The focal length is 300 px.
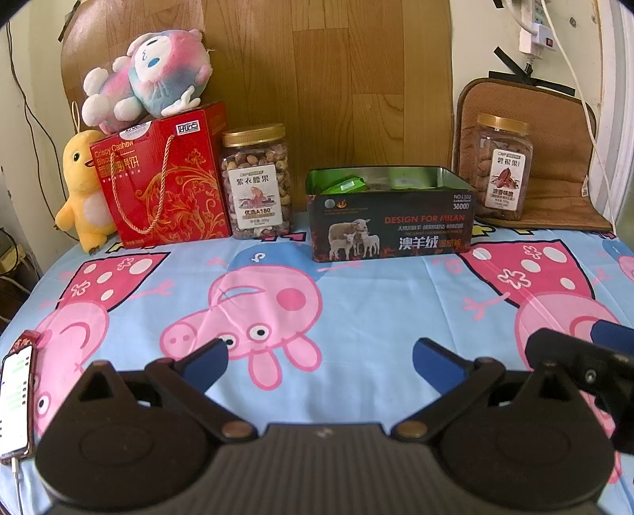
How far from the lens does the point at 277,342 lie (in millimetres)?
251

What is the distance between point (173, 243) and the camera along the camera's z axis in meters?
0.423

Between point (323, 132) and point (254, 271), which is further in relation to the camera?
point (323, 132)

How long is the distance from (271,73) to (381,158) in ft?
0.788

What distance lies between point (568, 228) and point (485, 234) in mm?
188

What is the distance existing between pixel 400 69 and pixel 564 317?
1.402ft

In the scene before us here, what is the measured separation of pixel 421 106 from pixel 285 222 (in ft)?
0.999

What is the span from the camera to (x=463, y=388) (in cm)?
7.1

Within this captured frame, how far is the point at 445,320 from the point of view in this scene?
0.256 meters

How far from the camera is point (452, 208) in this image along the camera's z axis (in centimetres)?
31.3

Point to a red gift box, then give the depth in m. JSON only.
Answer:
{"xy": [163, 178], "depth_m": 0.330}

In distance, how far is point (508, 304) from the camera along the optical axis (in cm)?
26.1

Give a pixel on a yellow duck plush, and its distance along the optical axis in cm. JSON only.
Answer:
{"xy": [85, 190], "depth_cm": 35.9}

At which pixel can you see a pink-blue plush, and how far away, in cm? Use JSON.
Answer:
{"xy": [147, 75], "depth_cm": 28.1}

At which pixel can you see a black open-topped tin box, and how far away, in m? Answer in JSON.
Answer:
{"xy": [390, 226], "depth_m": 0.323}

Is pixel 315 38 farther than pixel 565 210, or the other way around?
pixel 565 210

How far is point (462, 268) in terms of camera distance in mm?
317

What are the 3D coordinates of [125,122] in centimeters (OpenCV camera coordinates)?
(-29.4, -22.2, 32.3)

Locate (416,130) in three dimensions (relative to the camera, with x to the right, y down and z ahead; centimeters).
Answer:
(16.0, -24.6, 45.1)

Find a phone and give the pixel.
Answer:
(16, 400)

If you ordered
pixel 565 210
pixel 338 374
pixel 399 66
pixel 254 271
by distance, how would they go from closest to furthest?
1. pixel 338 374
2. pixel 254 271
3. pixel 399 66
4. pixel 565 210

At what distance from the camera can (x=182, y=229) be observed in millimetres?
410
